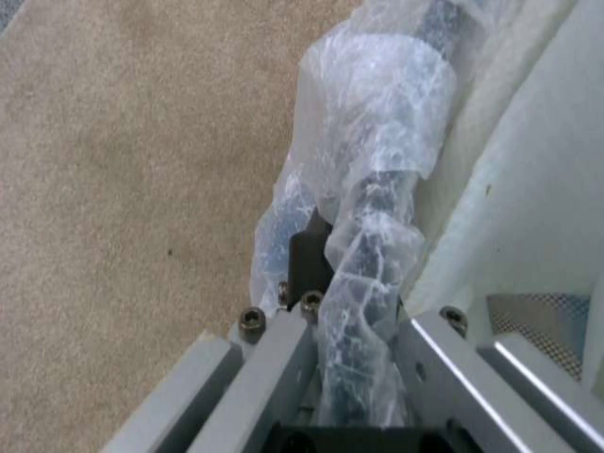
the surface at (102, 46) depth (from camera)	402 millimeters
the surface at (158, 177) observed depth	380 millimeters
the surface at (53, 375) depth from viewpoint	336 millimeters
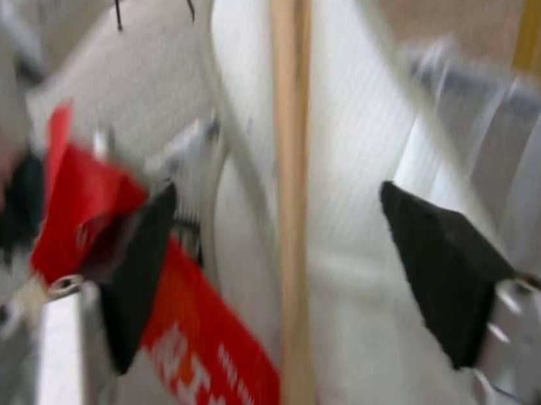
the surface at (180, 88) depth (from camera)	1003 millimeters
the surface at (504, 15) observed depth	728 millimeters
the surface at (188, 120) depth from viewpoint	848 millimeters
